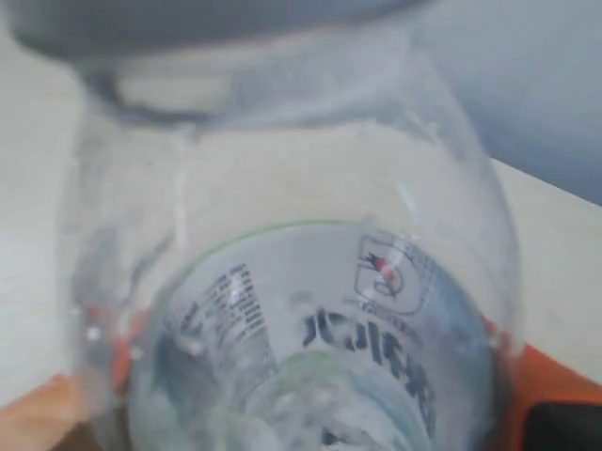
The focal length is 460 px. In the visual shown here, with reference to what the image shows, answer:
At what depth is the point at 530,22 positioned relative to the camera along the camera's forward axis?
1.494 feet

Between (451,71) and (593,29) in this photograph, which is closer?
(593,29)

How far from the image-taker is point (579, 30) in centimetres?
43.5

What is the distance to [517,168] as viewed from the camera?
58.7cm

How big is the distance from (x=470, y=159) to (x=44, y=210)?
45.8 cm

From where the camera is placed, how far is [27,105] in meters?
0.524

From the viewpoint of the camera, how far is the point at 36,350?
1.195 ft

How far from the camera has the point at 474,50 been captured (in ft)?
1.668

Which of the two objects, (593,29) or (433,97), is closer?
(593,29)

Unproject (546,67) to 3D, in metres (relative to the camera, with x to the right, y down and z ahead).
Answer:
(0.251, -0.142, 0.477)

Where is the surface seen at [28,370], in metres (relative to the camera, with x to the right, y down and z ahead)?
(-0.205, 0.125, 0.354)

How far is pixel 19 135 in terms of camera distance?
1.628 ft

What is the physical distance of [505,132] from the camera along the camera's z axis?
1.838 ft

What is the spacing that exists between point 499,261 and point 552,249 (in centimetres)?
6.4

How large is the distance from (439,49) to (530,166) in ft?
0.608

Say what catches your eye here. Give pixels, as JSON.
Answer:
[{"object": "clear bottle", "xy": [302, 282]}]

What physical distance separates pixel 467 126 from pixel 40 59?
20.82 inches
